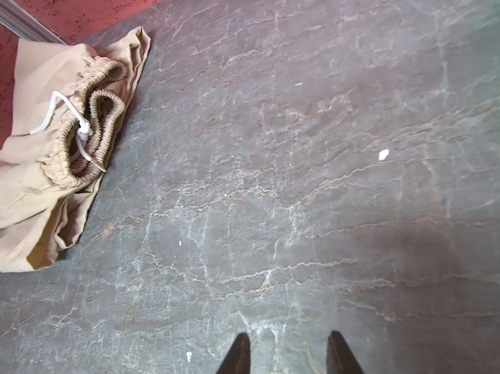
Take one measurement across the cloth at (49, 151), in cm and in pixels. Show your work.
Real size ≈ 28.3 cm
Opposite edges: (12, 271), (84, 44)
Size in pixels = √((84 − 12)² + (271 − 44)²) = 238 px
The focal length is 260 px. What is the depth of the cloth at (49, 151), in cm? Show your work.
Depth = focal length × real size / size in pixels = 260 × 28.3 / 238 = 30.9 cm
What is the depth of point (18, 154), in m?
0.350
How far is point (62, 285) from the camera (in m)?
0.272
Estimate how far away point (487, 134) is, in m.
0.147
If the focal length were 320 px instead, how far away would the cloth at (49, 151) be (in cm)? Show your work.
Depth = focal length × real size / size in pixels = 320 × 28.3 / 238 = 38.1 cm
